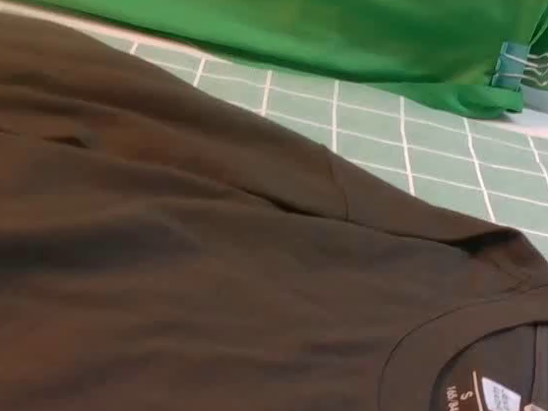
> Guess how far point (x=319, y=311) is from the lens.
About 401 mm from the camera.
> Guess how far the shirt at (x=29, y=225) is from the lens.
About 393 mm from the camera.
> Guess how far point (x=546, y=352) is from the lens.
About 406 mm from the camera.
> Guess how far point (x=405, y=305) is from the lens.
About 422 mm from the camera.
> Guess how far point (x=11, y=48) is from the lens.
About 540 mm from the camera.
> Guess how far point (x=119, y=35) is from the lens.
About 635 mm from the camera.
